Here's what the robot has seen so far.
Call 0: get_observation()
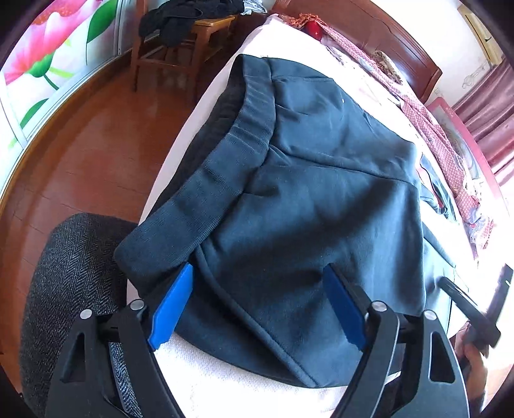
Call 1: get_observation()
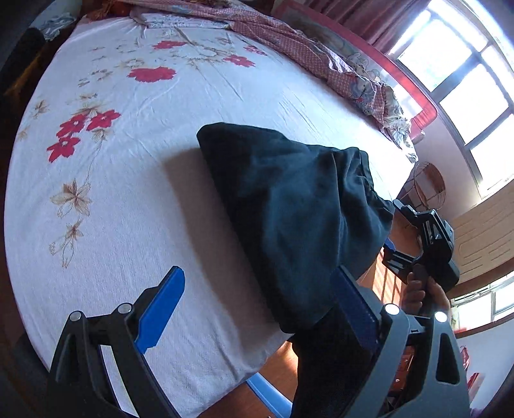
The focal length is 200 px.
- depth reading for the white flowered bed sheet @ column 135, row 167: 20.3 cm
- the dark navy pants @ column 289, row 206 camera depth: 22.3 cm
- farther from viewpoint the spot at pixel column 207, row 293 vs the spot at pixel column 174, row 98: the spot at pixel column 174, row 98
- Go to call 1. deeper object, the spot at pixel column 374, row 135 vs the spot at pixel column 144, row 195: the spot at pixel column 374, row 135
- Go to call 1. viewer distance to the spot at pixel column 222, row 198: 21.9 cm
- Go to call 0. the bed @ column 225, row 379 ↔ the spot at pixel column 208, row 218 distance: 11.0 cm
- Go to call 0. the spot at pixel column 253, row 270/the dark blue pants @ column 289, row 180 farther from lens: the dark blue pants @ column 289, row 180
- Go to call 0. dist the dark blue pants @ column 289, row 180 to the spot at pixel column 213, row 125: 8.0 cm
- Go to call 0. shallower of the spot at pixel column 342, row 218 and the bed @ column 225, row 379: the bed @ column 225, row 379
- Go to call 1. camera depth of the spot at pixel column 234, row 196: 20.8 cm
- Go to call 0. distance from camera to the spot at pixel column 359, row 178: 17.2 cm
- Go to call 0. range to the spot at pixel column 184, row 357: 9.5 cm
